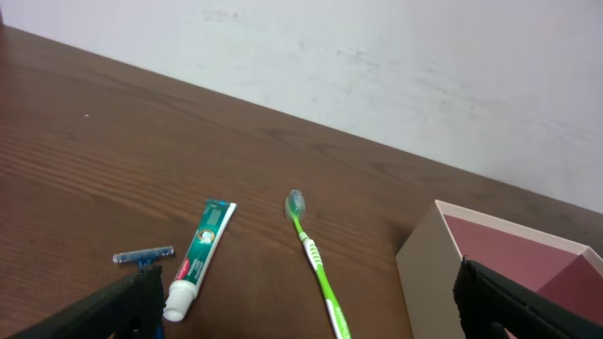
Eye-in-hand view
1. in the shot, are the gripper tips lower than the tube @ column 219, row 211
yes
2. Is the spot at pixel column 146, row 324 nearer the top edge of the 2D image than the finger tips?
no
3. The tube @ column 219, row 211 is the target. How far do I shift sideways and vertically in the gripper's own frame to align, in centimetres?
9.0 centimetres to the left, then 11.0 centimetres down
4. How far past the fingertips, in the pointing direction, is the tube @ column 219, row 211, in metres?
0.202 metres
